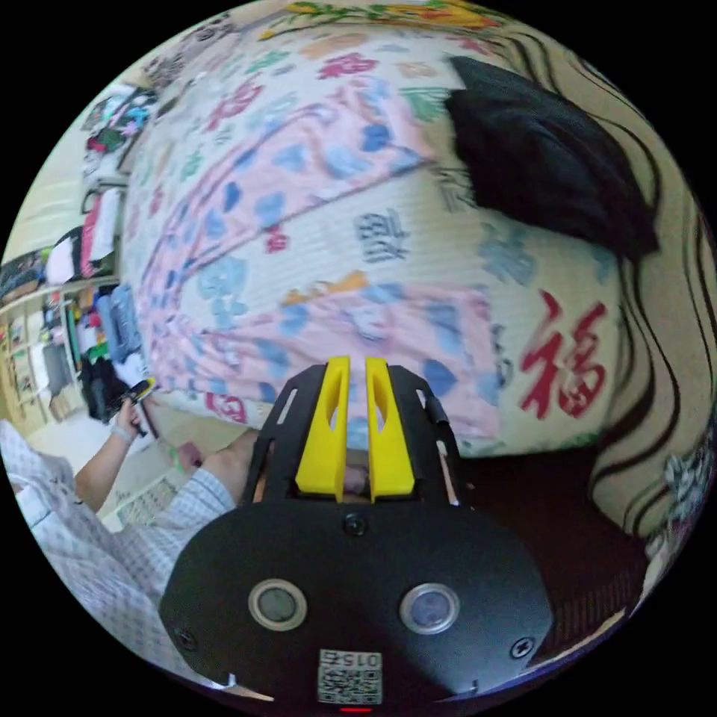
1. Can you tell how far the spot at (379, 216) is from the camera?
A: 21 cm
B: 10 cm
A: 21 cm
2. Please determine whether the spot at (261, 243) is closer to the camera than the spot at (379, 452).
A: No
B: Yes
A: No
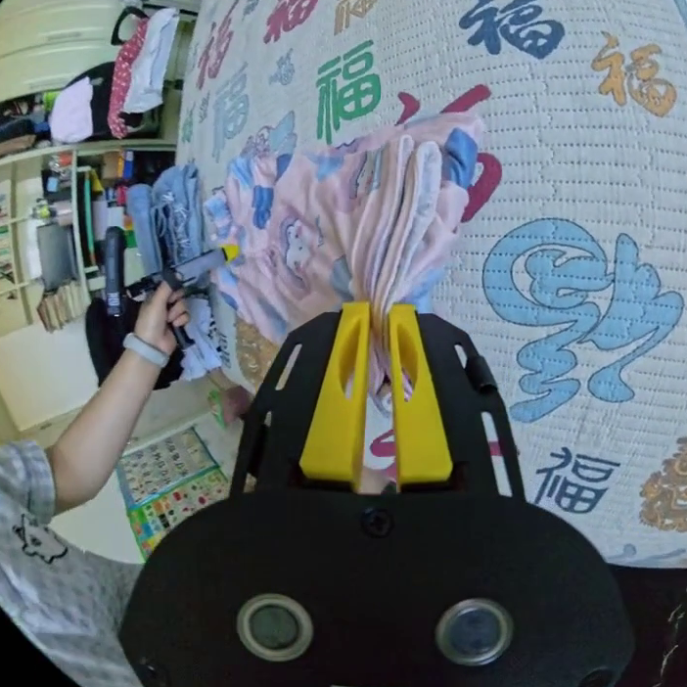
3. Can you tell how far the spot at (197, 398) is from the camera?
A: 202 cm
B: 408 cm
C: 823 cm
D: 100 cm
A: 202 cm
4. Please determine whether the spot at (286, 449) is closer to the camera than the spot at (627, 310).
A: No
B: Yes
B: Yes
